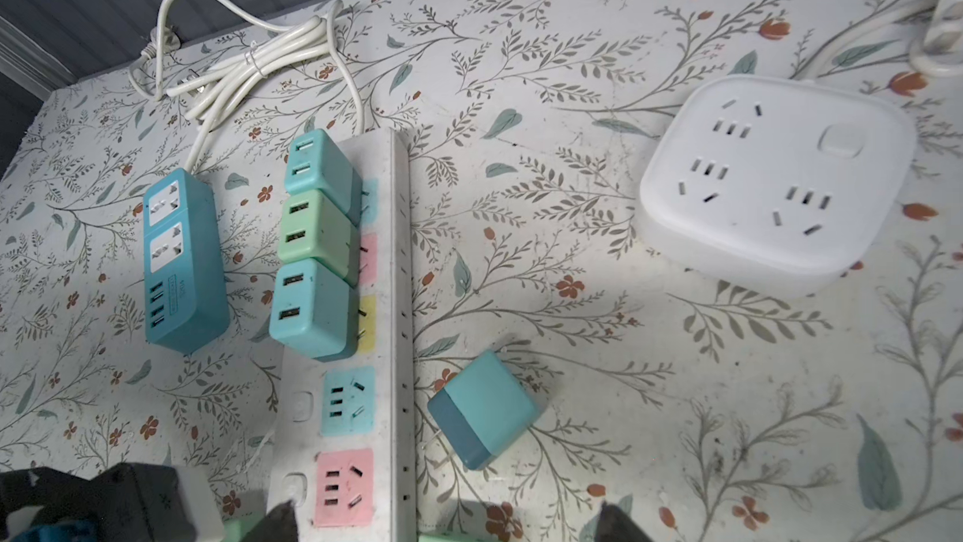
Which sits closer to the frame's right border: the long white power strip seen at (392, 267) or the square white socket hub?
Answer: The square white socket hub.
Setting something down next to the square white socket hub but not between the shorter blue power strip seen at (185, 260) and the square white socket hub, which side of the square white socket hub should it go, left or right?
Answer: Right.
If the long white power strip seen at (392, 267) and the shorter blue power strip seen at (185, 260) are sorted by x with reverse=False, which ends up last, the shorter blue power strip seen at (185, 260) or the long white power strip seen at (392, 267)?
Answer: The long white power strip.
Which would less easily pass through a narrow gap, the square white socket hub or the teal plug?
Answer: The square white socket hub.
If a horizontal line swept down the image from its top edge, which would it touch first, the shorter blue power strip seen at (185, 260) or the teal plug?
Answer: The shorter blue power strip.
